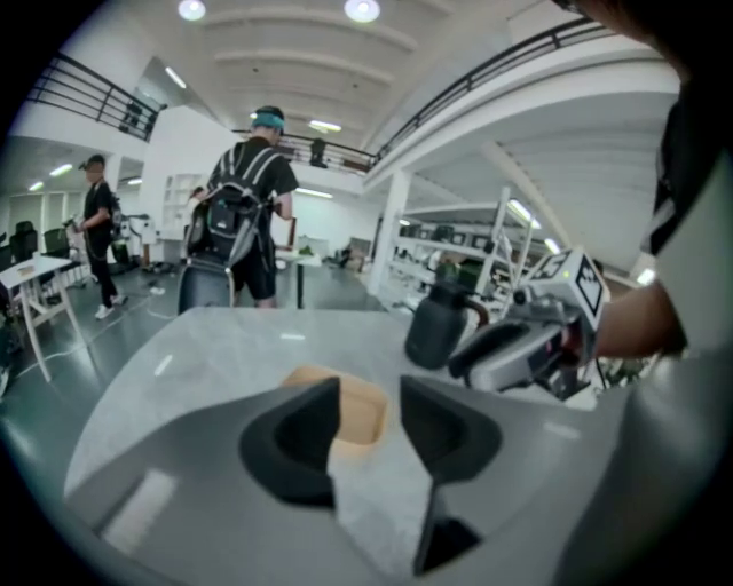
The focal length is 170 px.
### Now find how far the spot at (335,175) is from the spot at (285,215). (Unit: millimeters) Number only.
4393

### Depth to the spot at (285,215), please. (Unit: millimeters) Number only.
811

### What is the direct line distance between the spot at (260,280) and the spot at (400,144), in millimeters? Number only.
2905

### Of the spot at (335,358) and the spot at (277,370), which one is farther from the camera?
spot at (335,358)

